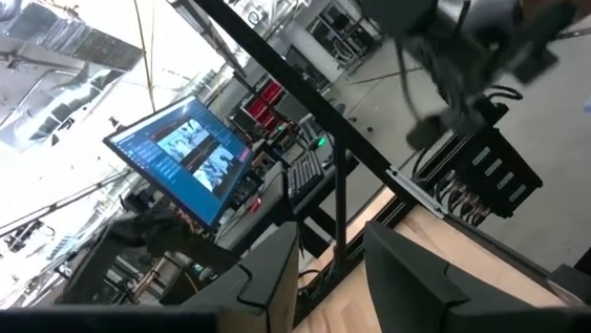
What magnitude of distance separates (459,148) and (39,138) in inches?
175.14

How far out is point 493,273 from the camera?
462 millimetres

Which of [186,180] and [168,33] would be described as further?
[168,33]

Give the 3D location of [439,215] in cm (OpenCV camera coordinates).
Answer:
(27.7, 9.5, 64.6)

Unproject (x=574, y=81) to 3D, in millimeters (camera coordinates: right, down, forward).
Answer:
(1625, -495, 1940)

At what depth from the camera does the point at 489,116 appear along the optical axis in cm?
72.8

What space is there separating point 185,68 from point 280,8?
162.3cm

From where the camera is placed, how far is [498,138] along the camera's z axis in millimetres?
720

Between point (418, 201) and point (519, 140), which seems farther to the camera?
point (519, 140)

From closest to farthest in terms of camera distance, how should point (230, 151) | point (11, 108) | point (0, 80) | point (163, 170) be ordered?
point (163, 170) < point (230, 151) < point (0, 80) < point (11, 108)

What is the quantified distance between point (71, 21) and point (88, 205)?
2.60 meters

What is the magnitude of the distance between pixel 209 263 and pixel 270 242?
0.66 m

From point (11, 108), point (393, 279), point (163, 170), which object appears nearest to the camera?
point (393, 279)

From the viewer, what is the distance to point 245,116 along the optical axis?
4397mm

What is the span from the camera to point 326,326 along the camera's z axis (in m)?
0.68

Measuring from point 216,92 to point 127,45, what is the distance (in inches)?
51.92

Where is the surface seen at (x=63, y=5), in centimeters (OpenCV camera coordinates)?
(-184.8, -127.8, 273.9)

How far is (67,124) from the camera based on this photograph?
3.99 m

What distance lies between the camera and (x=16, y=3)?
87.52 inches

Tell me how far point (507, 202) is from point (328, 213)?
2.229 feet

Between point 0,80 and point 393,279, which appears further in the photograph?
point 0,80

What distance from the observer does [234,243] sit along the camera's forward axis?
126.6 cm

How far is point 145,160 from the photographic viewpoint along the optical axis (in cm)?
106.4
